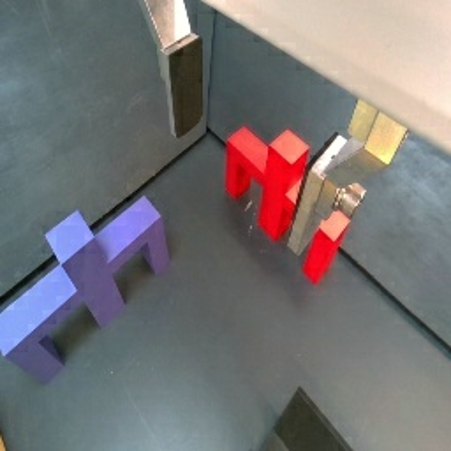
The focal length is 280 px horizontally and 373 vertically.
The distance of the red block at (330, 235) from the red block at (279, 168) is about seven centimetres.
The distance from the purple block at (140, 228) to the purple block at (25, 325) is eleven centimetres.
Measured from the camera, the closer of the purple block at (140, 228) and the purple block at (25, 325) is the purple block at (25, 325).
